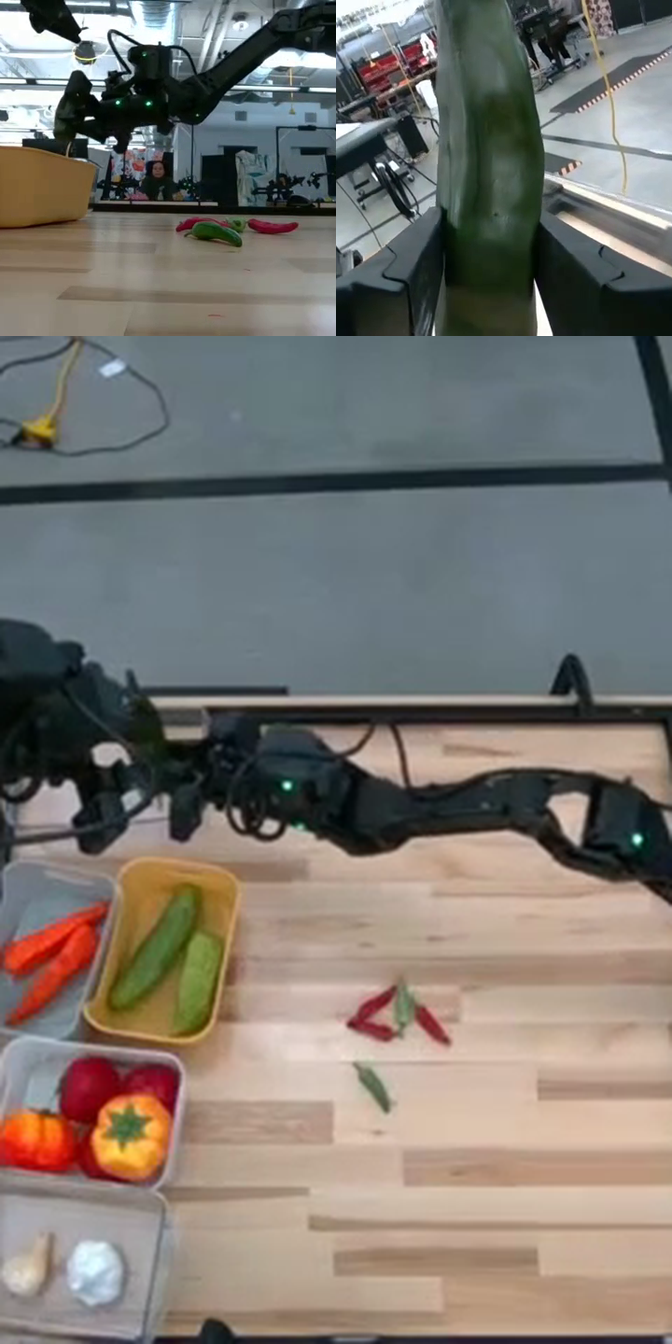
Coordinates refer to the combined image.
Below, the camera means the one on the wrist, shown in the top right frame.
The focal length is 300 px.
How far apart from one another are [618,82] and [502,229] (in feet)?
12.619

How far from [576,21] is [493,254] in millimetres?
5419

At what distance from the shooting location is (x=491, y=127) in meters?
0.089

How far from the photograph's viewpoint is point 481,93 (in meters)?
0.088

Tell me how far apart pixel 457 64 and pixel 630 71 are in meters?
4.122

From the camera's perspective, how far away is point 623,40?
5341mm

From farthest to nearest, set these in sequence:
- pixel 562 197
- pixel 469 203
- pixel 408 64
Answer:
1. pixel 408 64
2. pixel 562 197
3. pixel 469 203

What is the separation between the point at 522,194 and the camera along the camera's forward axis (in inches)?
3.53

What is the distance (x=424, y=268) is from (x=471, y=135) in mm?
39

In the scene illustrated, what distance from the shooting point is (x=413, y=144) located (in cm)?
350.6

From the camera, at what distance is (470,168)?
0.290ft

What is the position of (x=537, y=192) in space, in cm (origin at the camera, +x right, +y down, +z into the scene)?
(0.9, 0.7, 9.2)

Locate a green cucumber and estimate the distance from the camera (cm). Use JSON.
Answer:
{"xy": [487, 140], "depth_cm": 8.9}

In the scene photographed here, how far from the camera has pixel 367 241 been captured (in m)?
2.262

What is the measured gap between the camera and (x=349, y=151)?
0.631 metres

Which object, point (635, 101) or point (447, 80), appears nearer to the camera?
point (447, 80)

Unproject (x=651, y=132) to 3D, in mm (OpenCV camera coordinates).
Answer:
(1059, -261, 2374)

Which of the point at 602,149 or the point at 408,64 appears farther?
the point at 408,64
